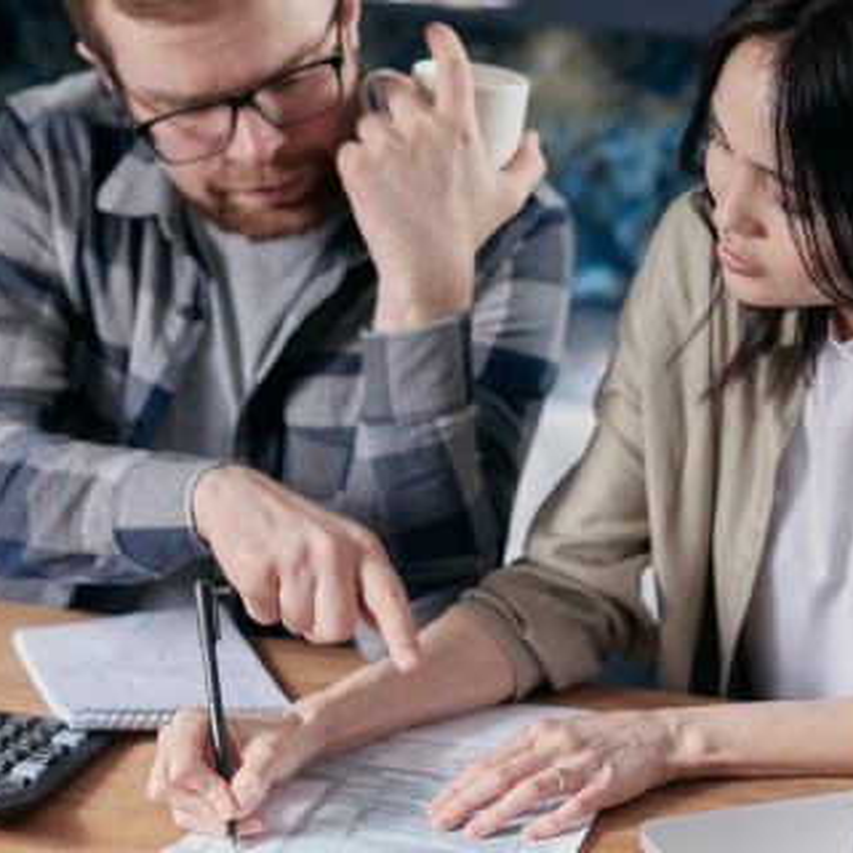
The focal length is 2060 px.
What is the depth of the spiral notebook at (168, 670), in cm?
157.5
